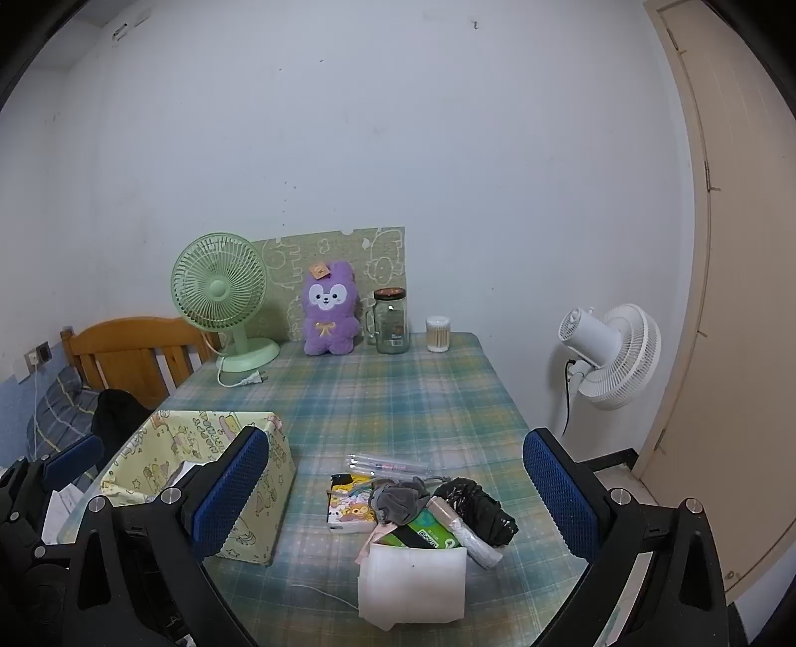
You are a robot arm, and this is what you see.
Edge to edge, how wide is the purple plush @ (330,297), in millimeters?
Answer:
118
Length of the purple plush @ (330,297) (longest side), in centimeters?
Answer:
21.7
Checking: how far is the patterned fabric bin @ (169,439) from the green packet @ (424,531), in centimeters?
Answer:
35.7
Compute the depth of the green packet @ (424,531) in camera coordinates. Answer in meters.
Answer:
0.251
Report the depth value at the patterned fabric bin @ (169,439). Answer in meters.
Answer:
0.331
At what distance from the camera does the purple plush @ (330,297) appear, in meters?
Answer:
0.691
